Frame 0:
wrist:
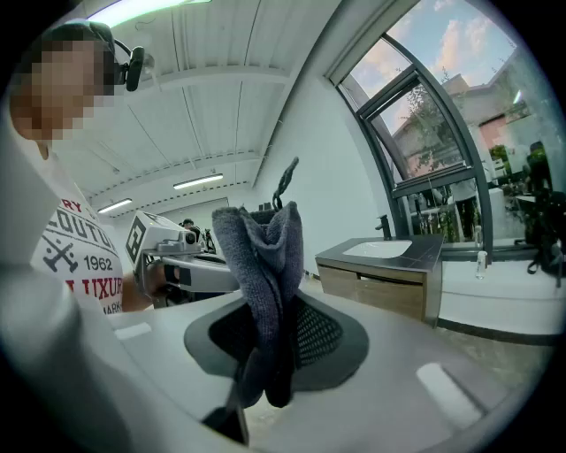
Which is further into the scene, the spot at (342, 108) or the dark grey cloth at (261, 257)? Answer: the spot at (342, 108)
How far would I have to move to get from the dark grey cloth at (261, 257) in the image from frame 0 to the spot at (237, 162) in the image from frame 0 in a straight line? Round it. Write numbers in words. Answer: eleven feet
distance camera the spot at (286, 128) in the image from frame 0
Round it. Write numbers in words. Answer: six feet
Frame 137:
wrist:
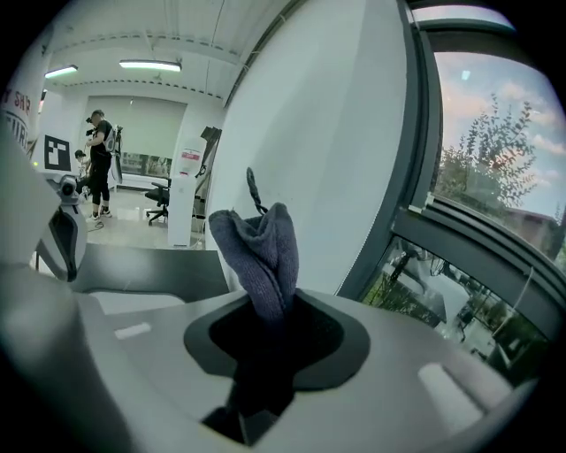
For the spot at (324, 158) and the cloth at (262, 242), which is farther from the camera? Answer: the spot at (324, 158)
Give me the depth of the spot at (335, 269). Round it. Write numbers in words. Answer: one foot
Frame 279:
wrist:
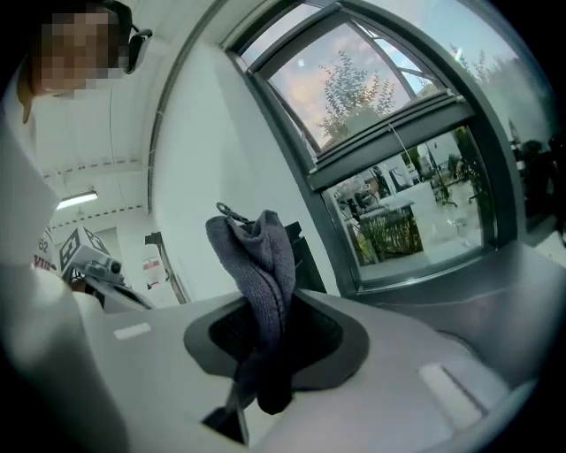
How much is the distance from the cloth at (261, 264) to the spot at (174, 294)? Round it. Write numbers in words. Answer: six feet
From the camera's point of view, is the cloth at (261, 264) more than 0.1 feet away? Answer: yep
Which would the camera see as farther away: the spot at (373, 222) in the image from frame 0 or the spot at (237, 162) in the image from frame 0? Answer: the spot at (237, 162) in the image from frame 0
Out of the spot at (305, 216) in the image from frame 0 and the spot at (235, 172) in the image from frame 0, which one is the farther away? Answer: the spot at (235, 172) in the image from frame 0
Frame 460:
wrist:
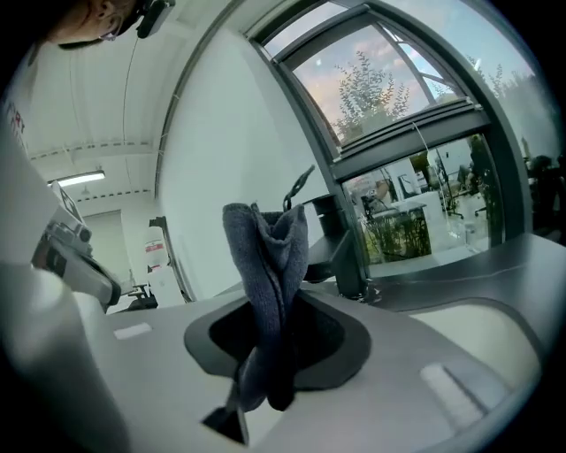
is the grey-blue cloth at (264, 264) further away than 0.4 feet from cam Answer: nope
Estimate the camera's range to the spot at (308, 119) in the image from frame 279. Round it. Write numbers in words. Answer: two feet
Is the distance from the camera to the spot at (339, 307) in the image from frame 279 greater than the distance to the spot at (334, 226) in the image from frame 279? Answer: nope
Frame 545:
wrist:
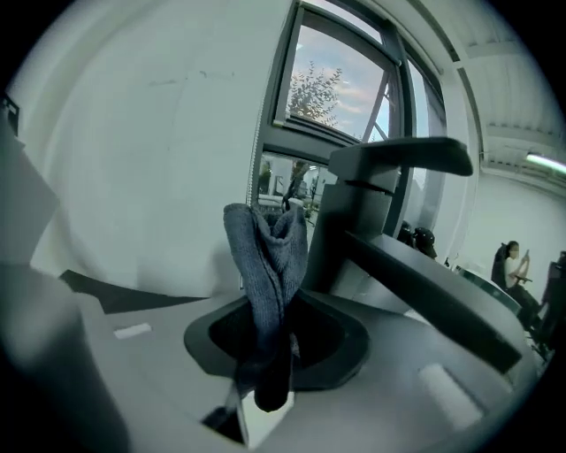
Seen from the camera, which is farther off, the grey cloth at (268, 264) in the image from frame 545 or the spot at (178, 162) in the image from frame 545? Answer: the spot at (178, 162) in the image from frame 545
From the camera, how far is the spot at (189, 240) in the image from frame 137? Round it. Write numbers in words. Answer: five feet
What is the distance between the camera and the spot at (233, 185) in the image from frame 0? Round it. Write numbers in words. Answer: fourteen feet
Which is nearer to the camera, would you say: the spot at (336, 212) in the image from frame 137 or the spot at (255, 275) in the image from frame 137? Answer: the spot at (255, 275) in the image from frame 137
